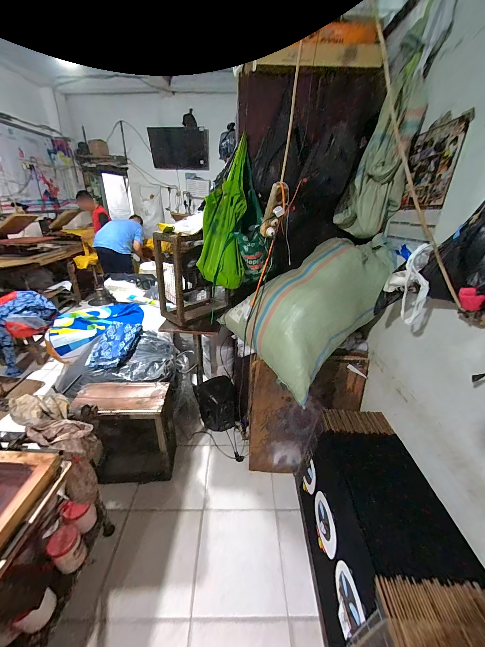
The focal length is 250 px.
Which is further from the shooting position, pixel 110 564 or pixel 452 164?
pixel 110 564

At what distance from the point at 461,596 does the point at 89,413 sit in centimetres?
134.4

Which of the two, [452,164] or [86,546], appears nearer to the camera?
[452,164]

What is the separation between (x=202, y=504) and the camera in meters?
1.434

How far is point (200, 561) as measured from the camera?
3.978 ft

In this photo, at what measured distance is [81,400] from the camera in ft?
4.456

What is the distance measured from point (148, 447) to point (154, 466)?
118mm

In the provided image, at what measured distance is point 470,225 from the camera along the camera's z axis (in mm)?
722

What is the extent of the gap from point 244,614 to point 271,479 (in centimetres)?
57.8

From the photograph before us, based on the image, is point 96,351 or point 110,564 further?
point 96,351

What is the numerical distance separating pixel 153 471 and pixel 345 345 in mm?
1351

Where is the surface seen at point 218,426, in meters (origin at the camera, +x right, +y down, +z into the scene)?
(-0.172, 0.737, 1.789)

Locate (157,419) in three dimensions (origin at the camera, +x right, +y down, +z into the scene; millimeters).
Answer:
(-442, 495, 1291)

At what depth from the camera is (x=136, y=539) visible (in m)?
1.281

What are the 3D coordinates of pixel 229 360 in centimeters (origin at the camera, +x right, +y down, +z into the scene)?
(-10.9, 31.9, 214.4)

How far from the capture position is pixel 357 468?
3.278 feet

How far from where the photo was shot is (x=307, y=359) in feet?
3.393

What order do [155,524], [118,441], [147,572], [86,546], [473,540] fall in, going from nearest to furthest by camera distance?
1. [473,540]
2. [86,546]
3. [147,572]
4. [155,524]
5. [118,441]

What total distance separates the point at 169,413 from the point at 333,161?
61.44 inches

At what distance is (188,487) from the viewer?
59.12 inches

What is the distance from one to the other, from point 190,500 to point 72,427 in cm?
87.2

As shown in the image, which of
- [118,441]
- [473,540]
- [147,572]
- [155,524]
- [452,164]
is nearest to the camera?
[473,540]

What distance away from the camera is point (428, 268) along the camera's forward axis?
807 millimetres
